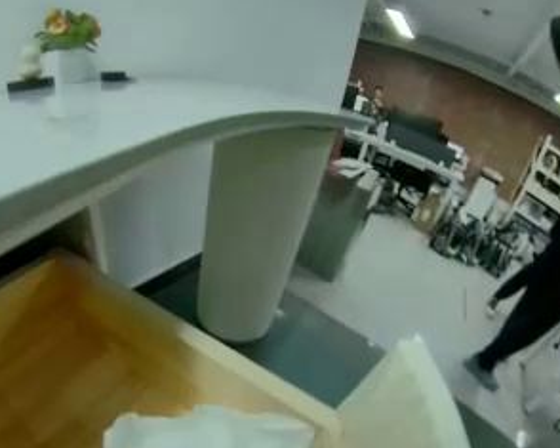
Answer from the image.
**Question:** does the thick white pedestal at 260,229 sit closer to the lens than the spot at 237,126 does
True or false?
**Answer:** false

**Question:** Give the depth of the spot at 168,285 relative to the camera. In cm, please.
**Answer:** roughly 98.4 centimetres

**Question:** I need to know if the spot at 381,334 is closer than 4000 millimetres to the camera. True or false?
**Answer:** true

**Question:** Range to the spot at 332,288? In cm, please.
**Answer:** roughly 179.0 centimetres

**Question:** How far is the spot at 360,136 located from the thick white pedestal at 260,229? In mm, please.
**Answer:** roughly 3054 millimetres

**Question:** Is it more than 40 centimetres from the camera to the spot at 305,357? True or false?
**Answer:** true

